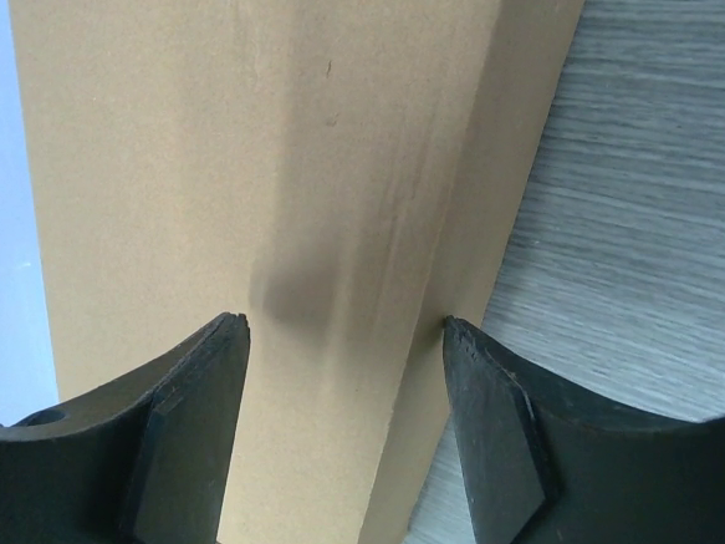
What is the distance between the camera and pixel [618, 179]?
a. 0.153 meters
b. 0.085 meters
a
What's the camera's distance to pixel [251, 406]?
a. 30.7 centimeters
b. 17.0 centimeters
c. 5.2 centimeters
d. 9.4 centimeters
b
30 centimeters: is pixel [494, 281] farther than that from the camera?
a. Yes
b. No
b
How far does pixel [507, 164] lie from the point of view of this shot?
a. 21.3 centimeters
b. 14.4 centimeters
b
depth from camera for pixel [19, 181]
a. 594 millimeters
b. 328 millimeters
b
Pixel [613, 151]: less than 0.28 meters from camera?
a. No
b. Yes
b
